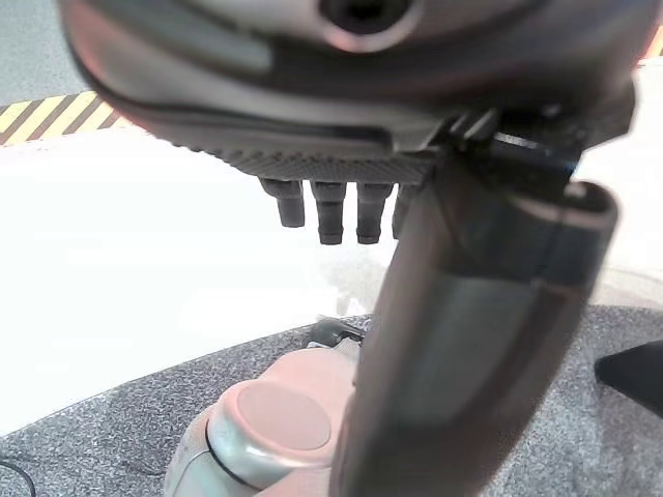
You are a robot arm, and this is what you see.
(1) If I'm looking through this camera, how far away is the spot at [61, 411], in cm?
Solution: 44.7 cm.
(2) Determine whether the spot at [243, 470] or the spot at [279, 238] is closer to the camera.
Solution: The spot at [243, 470].
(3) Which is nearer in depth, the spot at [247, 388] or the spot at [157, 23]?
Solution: The spot at [157, 23].
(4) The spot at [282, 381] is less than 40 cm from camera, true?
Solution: Yes.
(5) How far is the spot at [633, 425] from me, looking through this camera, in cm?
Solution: 52.1 cm.
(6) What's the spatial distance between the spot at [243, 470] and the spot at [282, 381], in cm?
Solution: 6.5 cm.
